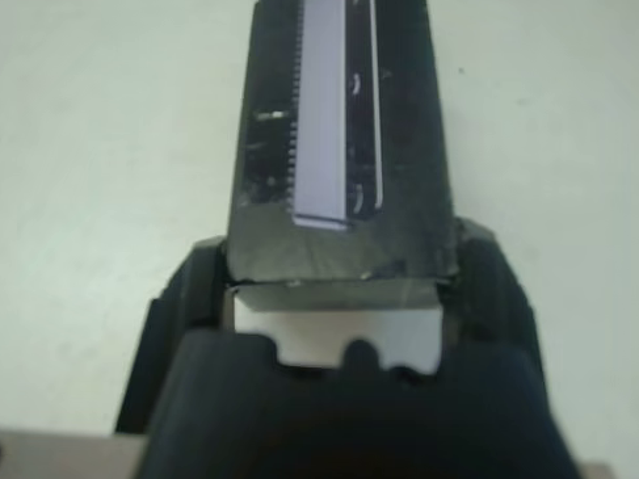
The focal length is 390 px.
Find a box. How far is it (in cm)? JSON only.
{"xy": [343, 223], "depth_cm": 9.0}
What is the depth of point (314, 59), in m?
0.108
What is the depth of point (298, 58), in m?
0.109
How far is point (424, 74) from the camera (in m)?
0.103
